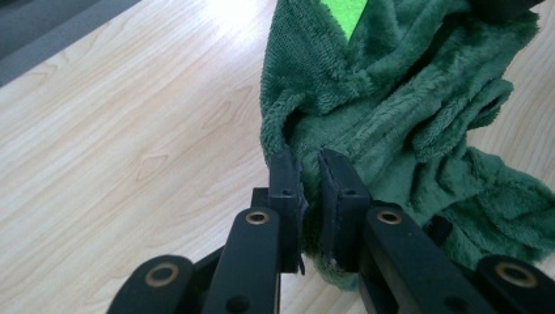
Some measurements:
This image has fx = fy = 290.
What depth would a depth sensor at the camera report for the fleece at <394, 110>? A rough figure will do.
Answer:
Approximately 10 centimeters.
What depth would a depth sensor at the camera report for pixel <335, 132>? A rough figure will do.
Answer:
Approximately 10 centimeters.
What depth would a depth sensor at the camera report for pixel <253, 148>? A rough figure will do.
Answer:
Approximately 24 centimeters.
